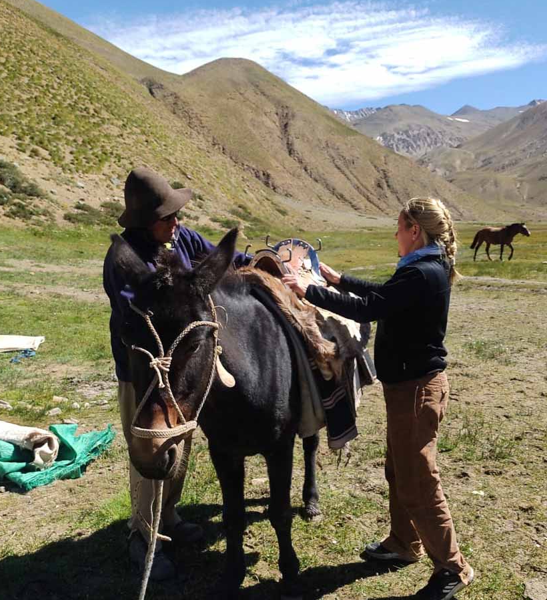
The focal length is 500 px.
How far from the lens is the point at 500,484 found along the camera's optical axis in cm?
460

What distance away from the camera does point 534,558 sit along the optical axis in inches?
141

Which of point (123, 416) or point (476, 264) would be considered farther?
point (476, 264)

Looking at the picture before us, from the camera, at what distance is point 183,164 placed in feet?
142

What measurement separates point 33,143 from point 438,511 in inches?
1295

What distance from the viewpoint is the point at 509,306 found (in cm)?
1300

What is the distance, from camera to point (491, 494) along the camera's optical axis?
4432 millimetres

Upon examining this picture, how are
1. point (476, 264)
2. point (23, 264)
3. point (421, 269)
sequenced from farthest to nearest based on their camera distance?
point (476, 264)
point (23, 264)
point (421, 269)

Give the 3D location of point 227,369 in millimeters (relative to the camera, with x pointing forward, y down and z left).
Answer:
(2764, 387, 255)

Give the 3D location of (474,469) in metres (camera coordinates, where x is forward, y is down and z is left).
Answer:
(4.90, 1.70, -2.02)

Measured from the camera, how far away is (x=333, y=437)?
3.39 metres

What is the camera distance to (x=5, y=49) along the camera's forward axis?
37763mm

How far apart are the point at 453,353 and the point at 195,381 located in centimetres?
735

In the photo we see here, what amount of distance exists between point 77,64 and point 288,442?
164 ft

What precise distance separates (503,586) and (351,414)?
1566 mm

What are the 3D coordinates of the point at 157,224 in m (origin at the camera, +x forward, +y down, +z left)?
(3.27, -0.49, 0.75)

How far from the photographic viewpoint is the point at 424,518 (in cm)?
323

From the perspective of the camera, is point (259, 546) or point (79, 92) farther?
point (79, 92)

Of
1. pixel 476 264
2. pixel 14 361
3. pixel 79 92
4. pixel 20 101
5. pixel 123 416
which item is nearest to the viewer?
pixel 123 416

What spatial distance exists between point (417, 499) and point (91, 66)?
56201 mm

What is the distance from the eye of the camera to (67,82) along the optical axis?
1568 inches

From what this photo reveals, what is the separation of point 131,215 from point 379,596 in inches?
121

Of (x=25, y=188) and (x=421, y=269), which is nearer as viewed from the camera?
(x=421, y=269)
